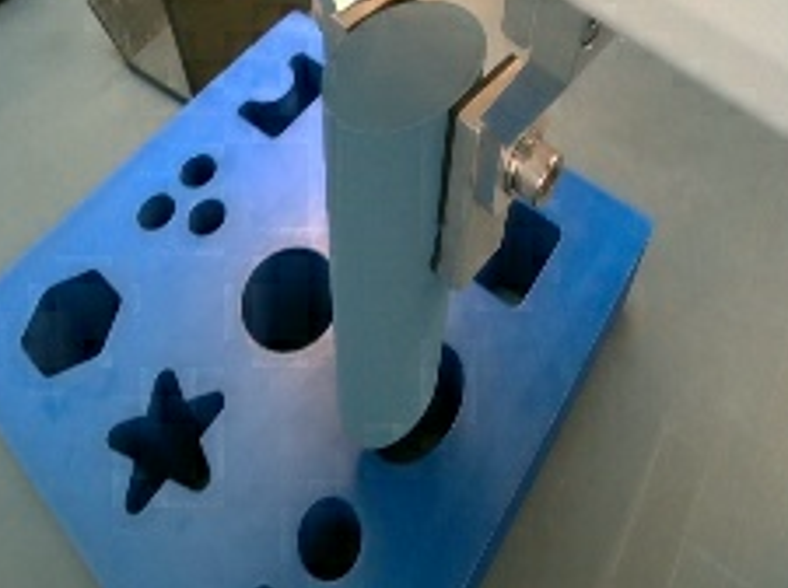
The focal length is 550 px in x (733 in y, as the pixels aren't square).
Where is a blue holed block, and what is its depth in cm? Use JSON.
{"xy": [159, 369], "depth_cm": 22.5}
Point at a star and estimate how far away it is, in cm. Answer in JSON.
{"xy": [162, 442], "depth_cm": 22.8}
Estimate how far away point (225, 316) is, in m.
0.235
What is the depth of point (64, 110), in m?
0.387
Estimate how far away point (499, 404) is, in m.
0.209
